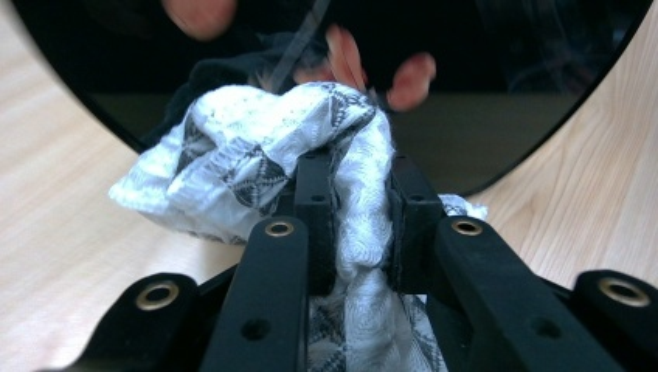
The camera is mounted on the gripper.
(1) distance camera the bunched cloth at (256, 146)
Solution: 9.0 centimeters
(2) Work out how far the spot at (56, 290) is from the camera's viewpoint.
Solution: 14.8 centimeters
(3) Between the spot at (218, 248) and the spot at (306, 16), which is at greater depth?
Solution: the spot at (218, 248)
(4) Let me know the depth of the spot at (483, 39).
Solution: 10.6 centimeters
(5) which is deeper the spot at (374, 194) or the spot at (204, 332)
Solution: the spot at (374, 194)
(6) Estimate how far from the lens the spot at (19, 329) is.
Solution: 13.9 centimeters
